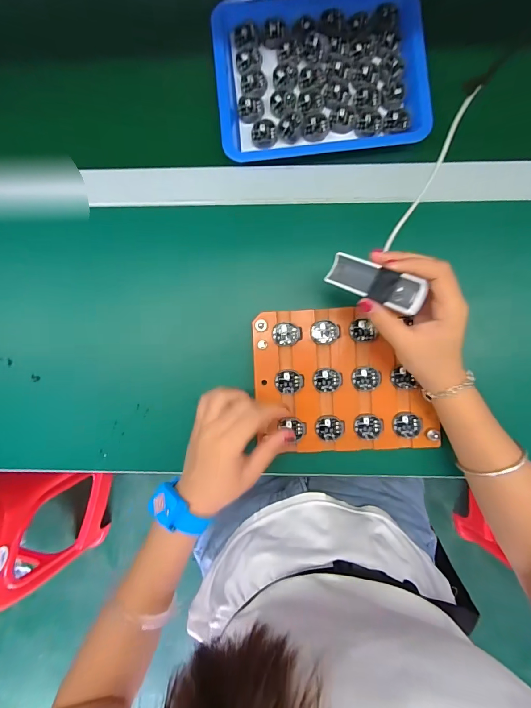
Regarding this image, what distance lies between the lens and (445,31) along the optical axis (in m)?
1.319

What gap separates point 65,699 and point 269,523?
227 millimetres

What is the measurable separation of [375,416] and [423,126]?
0.306 meters

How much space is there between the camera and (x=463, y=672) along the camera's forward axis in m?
0.206

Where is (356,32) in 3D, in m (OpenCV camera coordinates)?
(0.099, -0.347, 0.383)

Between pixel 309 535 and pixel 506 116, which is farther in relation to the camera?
pixel 506 116

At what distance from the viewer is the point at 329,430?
1.221 feet

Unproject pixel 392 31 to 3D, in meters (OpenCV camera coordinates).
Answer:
(0.135, -0.343, 0.378)

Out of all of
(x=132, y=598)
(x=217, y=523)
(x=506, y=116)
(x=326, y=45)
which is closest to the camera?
(x=132, y=598)

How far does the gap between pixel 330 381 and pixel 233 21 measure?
1.306ft

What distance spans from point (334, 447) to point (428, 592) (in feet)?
0.625

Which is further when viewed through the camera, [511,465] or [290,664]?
[511,465]

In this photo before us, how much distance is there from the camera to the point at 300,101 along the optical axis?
0.386 meters

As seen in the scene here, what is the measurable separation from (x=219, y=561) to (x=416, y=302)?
377 mm

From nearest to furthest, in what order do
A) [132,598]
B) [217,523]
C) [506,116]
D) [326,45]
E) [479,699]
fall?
[479,699] < [132,598] < [326,45] < [217,523] < [506,116]

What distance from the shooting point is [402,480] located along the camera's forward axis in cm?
50.7

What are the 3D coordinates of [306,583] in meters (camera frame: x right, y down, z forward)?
(0.037, 0.206, 0.321)

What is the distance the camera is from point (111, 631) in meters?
0.312

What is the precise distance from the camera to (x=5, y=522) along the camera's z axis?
693mm

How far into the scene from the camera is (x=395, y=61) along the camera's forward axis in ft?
1.249

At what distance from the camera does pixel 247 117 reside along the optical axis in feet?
1.276

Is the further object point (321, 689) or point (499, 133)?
point (499, 133)

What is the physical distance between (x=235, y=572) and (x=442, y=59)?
186.2 centimetres
